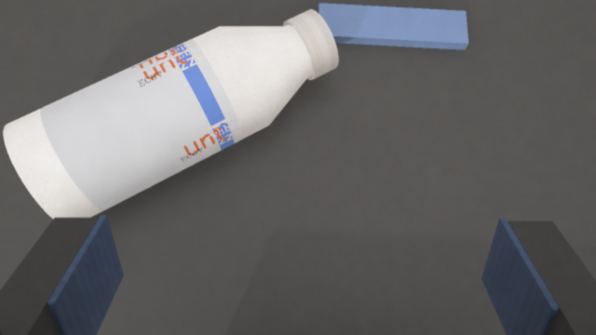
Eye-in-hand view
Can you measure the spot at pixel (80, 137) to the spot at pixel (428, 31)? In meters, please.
0.180
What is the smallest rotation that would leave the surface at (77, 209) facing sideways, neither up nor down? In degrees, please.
12
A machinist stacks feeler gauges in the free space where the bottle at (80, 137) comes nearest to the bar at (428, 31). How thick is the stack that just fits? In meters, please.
0.012
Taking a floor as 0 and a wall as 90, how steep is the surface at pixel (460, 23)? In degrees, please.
0
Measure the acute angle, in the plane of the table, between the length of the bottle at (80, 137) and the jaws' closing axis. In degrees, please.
31
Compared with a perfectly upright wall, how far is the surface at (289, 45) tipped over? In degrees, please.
63
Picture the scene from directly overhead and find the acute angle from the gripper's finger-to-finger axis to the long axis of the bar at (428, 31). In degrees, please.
3
